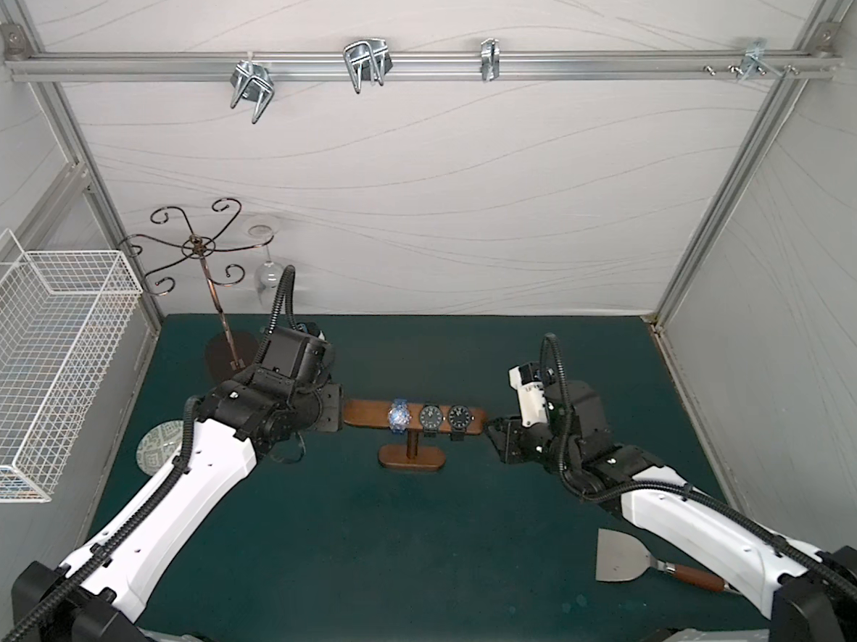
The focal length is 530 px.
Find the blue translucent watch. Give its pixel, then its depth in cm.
(399, 417), 87.1 cm
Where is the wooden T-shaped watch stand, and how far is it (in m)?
(357, 412), 0.888 m
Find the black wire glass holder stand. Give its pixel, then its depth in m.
(234, 356), 1.113 m
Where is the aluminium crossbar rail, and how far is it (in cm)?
(39, 51), 81.1 cm
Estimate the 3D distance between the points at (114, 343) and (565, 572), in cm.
77.7
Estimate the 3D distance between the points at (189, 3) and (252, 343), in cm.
62.2
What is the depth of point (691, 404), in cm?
114.8
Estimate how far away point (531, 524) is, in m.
0.92
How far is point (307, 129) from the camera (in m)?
0.91
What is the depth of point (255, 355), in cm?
114.9
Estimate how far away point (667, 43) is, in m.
0.84
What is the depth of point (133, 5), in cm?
77.3
